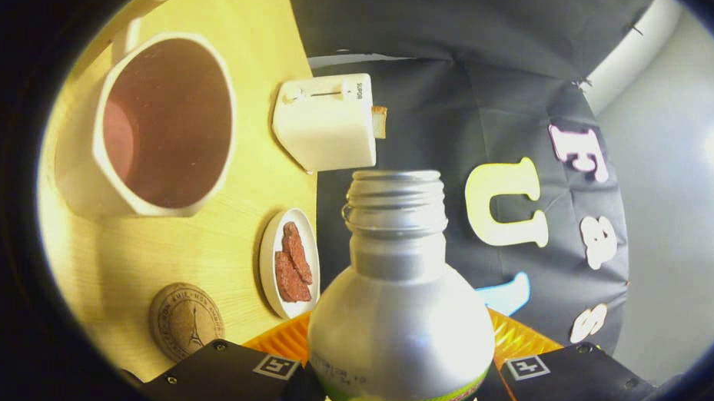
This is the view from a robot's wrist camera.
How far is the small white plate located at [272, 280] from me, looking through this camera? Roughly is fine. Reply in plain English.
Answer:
The estimated depth of the small white plate located at [272, 280] from the camera is 291 mm.
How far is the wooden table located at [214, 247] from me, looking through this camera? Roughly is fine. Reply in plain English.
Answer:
The estimated depth of the wooden table located at [214, 247] from the camera is 239 mm.
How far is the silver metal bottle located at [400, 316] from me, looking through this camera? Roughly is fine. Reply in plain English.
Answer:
The estimated depth of the silver metal bottle located at [400, 316] from the camera is 65 mm.
